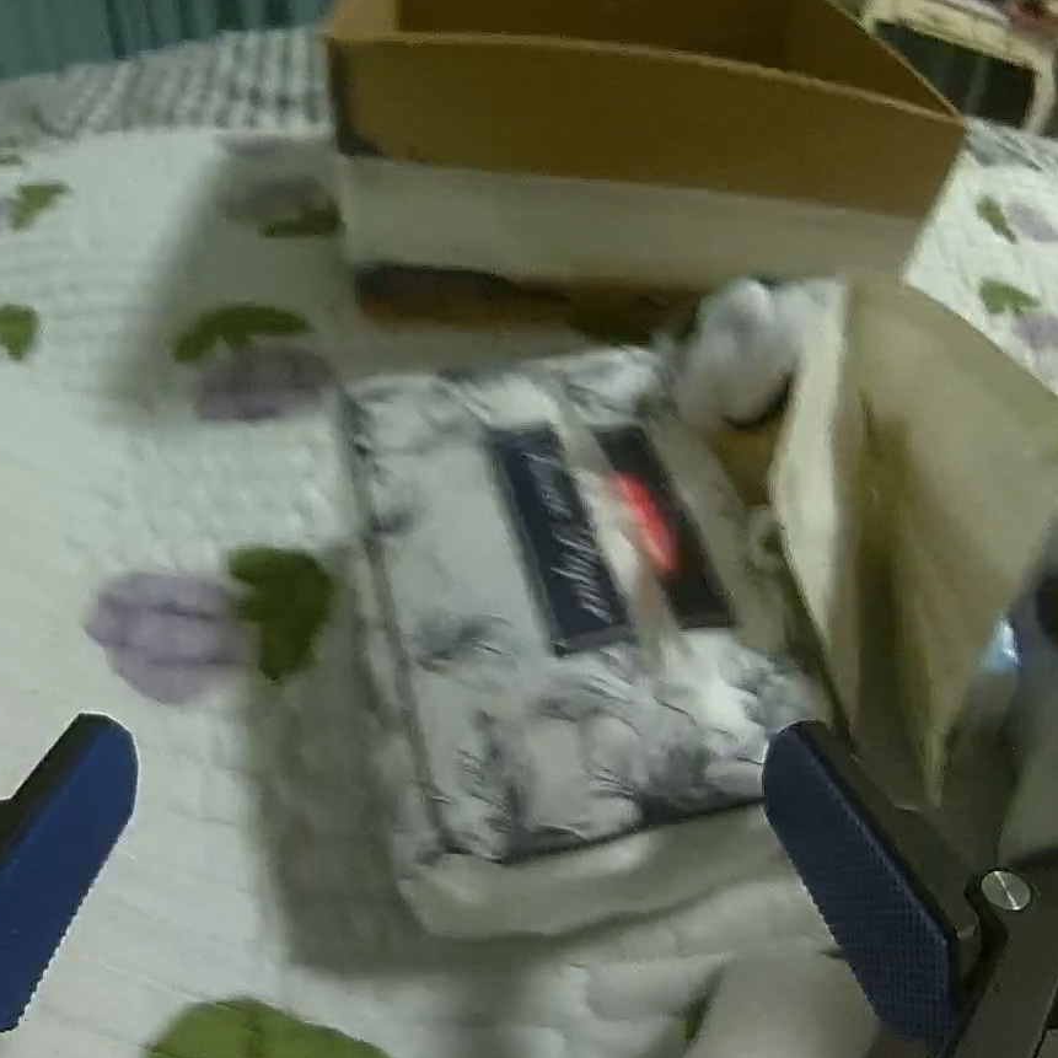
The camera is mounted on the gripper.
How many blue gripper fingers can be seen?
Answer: Two blue gripper fingers can be seen.
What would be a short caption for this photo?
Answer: Gripper above a patterned package
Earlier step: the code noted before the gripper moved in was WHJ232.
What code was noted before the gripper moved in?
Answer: The code noted was WHJ232.
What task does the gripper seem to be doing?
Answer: It seems to be reaching for the grey and white package, perhaps to pick it up and put it in the box.
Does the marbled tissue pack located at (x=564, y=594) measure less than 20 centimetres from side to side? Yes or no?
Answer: Yes.
